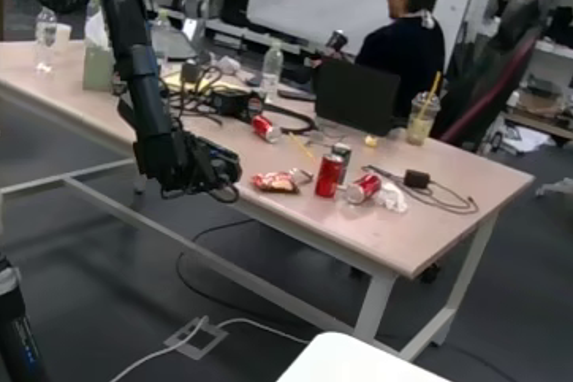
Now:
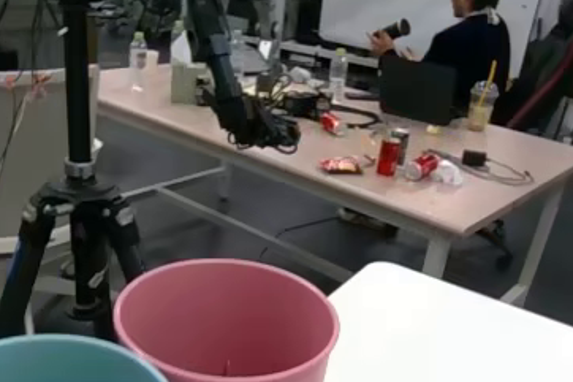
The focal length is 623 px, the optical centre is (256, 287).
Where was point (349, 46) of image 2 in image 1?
[277, 32]
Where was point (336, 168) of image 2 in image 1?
[270, 186]
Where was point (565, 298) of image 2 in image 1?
[488, 317]
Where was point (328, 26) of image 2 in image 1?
[257, 8]
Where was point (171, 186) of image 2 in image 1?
[81, 176]
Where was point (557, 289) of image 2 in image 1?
[480, 306]
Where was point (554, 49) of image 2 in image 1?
[491, 61]
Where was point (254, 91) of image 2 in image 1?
[178, 82]
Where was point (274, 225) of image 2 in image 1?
[194, 225]
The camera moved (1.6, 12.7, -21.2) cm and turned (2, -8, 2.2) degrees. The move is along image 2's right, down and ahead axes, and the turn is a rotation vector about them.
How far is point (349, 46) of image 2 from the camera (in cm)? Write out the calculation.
Match in image 1: (277, 32)
Lens distortion: small
With the camera's turn undone = (277, 32) rotated by (-2, 8, -2.2) degrees = (355, 52)
Parallax in x = 355 − 349 = 6 px, too small to triangulate
Estimated depth ≈ 642.0 cm
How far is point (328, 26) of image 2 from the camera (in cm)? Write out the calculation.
Match in image 1: (257, 8)
Lens distortion: small
With the camera's turn undone = (257, 8) rotated by (-2, 8, -2.2) degrees = (334, 30)
Parallax in x = 334 − 328 = 6 px, too small to triangulate
Estimated depth ≈ 637.3 cm
